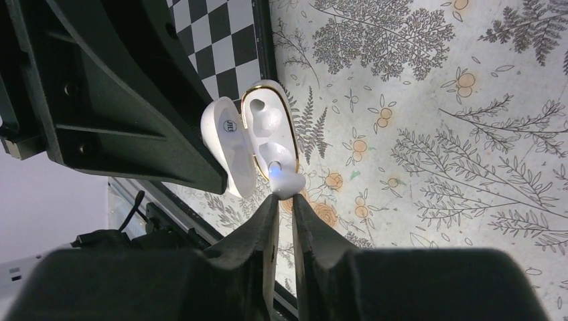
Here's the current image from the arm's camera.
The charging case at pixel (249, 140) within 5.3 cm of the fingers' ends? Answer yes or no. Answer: yes
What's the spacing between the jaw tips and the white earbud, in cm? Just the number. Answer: 1.1
